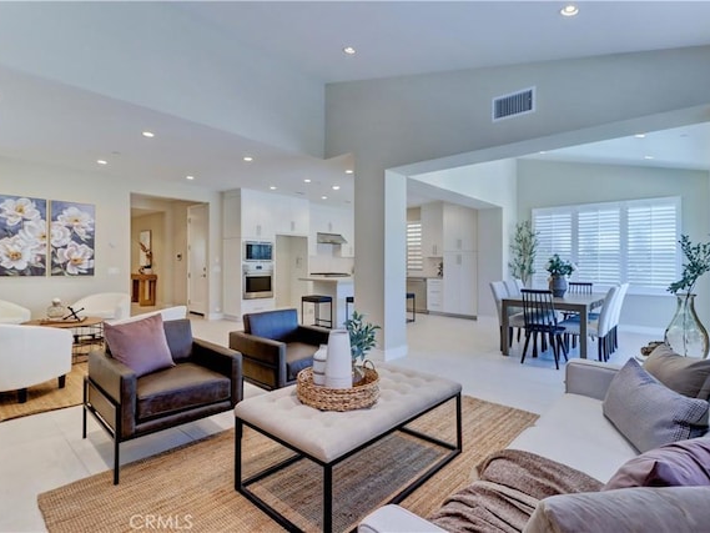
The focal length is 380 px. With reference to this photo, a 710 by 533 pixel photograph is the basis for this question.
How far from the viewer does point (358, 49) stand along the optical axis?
403 centimetres

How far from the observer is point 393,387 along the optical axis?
243 cm

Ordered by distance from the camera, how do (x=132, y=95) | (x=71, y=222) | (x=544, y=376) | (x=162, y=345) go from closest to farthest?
(x=162, y=345) → (x=132, y=95) → (x=544, y=376) → (x=71, y=222)

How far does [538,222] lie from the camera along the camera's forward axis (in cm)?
806

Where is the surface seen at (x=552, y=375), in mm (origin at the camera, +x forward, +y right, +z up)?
(4376, 2220, -1227)

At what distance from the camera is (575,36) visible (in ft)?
10.3

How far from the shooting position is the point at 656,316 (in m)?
6.73

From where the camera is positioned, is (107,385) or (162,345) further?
(162,345)

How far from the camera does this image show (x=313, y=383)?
218cm

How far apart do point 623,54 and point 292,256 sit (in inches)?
285

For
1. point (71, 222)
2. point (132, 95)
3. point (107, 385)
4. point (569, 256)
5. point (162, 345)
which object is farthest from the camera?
point (569, 256)

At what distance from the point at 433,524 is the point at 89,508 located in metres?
1.84

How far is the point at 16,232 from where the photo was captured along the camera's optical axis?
540 centimetres

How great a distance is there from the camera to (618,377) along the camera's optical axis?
207 cm

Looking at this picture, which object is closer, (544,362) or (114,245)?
(544,362)

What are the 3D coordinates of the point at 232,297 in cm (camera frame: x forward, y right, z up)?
(779, -255, -65)

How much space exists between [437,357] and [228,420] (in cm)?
295

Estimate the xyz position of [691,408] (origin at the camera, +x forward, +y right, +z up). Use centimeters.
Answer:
(157, 134, -57)

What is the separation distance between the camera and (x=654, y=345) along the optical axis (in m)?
3.45

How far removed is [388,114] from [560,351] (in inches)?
161

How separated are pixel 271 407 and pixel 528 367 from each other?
12.1 ft

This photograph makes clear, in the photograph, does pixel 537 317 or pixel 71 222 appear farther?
pixel 71 222

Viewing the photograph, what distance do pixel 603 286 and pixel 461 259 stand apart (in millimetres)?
2661
